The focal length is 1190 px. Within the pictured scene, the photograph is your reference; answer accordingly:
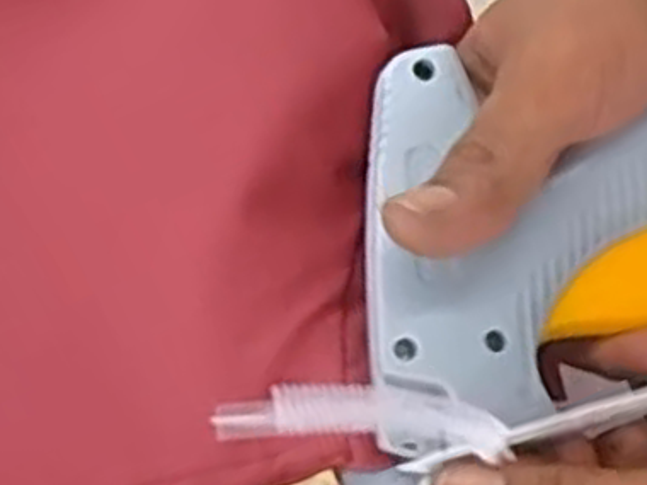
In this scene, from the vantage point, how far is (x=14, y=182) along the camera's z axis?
326mm

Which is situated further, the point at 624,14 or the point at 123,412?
the point at 123,412

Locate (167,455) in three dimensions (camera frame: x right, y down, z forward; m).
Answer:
(-0.038, 0.053, 0.302)

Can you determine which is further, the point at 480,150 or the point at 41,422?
the point at 41,422

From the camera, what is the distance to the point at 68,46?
338 millimetres

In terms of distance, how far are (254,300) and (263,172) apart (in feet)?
0.11

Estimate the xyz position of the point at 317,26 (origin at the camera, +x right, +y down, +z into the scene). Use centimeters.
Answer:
(-0.1, -5.7, 32.6)

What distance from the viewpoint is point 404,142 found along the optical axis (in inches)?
11.03

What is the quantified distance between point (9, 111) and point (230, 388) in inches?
3.85

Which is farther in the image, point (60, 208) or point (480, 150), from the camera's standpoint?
point (60, 208)

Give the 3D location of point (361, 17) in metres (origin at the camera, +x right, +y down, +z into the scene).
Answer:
(0.011, -0.060, 0.327)

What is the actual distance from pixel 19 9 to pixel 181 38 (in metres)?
0.05

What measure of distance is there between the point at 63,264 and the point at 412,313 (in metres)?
0.10

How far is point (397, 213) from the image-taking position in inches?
10.16

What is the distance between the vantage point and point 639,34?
273 mm

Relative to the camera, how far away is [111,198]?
319 mm

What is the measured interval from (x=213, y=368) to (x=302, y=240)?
3.9 centimetres

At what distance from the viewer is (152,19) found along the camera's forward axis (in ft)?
1.10

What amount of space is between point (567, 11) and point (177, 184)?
110 millimetres

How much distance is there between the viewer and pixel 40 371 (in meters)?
0.31

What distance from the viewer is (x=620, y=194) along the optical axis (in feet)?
0.93
